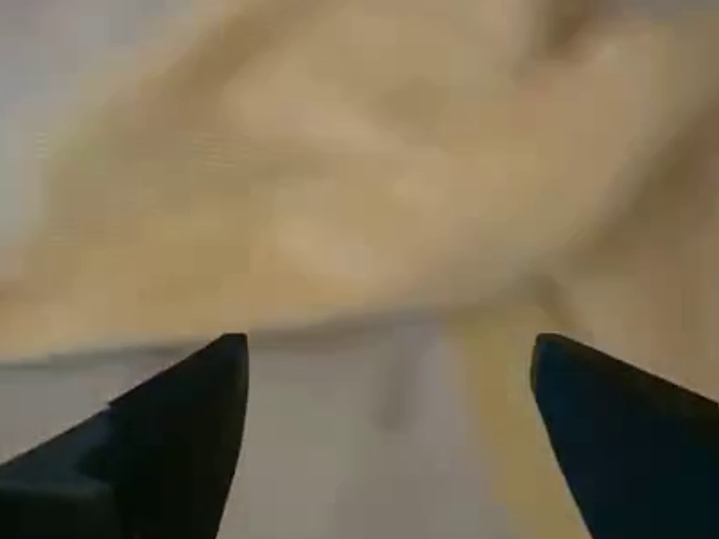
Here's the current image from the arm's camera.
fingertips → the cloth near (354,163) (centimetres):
18
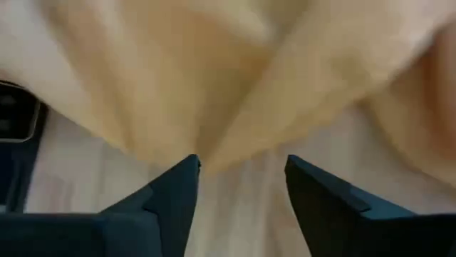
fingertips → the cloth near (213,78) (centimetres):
9
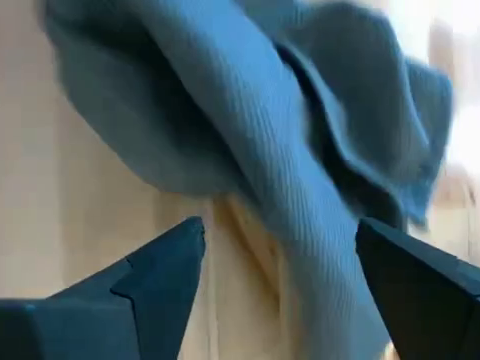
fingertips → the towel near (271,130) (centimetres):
7
